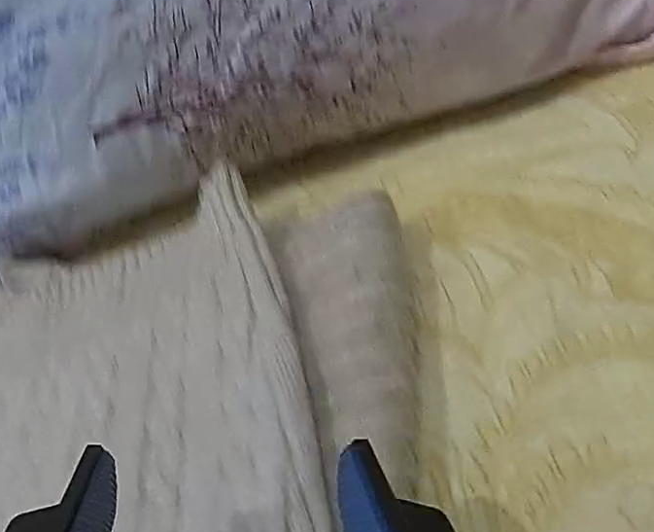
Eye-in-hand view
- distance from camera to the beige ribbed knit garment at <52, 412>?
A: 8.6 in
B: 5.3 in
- A
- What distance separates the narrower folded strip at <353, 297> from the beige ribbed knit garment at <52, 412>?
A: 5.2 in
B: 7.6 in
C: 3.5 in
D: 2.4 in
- A
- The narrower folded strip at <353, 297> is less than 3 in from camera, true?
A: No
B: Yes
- A
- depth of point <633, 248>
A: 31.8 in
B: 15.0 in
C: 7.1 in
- C
